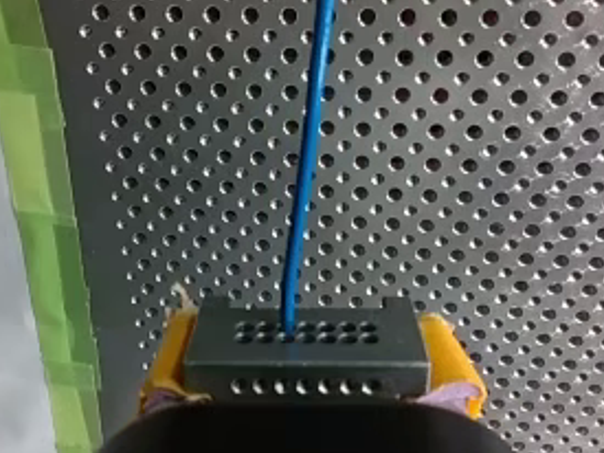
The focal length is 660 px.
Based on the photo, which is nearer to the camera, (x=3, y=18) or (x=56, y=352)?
(x=3, y=18)

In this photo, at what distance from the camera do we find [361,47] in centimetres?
34.6

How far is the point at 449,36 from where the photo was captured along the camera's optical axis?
33.8 centimetres

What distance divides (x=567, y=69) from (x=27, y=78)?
293 millimetres

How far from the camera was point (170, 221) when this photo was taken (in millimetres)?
414

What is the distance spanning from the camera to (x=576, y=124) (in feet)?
1.159

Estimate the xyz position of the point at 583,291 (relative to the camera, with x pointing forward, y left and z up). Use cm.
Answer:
(40.8, -17.3, -4.0)

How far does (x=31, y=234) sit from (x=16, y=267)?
0.034m

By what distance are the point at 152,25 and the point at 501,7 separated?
7.03 inches

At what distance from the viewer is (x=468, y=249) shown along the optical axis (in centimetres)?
40.0

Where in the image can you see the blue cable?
(306,157)

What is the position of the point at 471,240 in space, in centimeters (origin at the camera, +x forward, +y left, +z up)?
(39.8, -10.2, -0.9)

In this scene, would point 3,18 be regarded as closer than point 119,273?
Yes

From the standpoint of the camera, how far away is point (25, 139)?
397 mm

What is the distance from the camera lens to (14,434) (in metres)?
0.544

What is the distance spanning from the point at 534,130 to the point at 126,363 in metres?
0.322

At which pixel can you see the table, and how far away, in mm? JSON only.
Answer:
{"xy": [541, 177], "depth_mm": 371}

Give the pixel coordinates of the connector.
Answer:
(308, 341)

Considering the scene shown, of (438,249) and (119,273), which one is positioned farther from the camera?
(119,273)

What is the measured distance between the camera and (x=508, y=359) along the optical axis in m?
0.445
